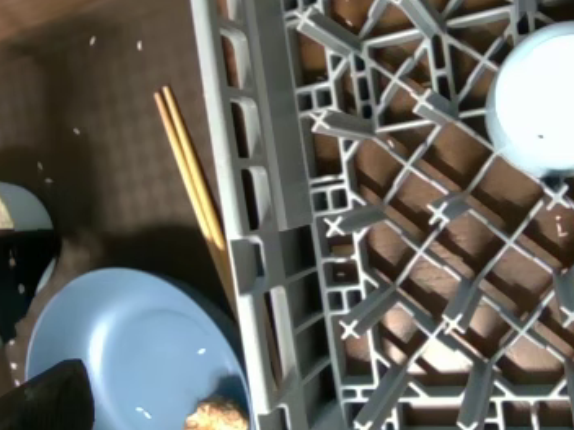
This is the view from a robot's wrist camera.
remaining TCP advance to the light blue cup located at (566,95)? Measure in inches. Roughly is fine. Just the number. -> 5
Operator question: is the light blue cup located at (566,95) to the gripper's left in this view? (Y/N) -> N.
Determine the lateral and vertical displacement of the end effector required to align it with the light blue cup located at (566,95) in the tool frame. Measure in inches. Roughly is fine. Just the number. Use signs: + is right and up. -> [3, 1]
